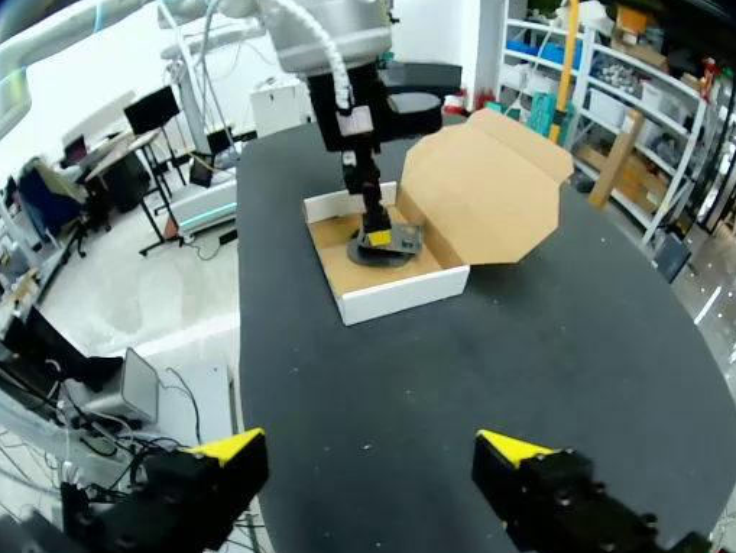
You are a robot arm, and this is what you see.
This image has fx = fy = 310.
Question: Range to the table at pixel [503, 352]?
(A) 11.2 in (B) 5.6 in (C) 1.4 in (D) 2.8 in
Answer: (A)

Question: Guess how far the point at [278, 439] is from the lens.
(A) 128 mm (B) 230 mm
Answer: (B)

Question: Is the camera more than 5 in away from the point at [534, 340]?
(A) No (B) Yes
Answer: (B)

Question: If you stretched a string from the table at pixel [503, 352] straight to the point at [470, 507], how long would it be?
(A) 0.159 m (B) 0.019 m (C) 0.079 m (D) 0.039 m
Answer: (A)

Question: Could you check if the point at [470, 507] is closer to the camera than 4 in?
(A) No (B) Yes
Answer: (A)

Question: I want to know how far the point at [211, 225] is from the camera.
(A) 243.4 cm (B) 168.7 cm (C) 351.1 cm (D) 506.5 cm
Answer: (B)

